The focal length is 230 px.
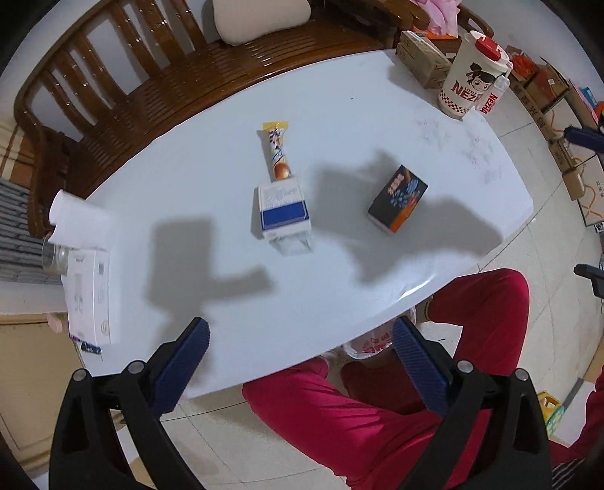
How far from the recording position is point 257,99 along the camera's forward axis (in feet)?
1.178

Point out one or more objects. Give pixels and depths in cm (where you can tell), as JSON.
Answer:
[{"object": "yellow snack wrapper", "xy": [278, 151], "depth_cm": 31.1}, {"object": "white table", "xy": [378, 124], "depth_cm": 33.6}, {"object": "plastic bag", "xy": [372, 343], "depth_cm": 60.9}, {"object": "Nezha cup", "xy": [472, 79]}, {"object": "white box", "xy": [89, 298]}]

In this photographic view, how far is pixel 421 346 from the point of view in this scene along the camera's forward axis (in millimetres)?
82

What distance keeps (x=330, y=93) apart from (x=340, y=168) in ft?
0.546

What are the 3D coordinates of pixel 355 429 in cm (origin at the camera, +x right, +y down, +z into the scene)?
(10.0, 31.7, 31.9)

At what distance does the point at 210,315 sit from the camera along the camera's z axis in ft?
1.057

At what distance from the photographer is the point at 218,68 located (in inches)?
25.91

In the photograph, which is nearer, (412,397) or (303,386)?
(303,386)

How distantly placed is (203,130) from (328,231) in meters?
0.297

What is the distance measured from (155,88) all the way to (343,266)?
1099 millimetres

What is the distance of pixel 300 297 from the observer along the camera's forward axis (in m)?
0.317

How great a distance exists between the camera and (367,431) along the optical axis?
312 millimetres

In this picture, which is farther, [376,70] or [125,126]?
[125,126]

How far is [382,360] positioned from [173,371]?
0.823m

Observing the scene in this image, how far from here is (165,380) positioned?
0.219 ft

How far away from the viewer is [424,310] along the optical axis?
0.685 m

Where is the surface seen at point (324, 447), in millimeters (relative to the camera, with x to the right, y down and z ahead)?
(44, 350, 307)

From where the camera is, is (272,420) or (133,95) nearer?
(272,420)
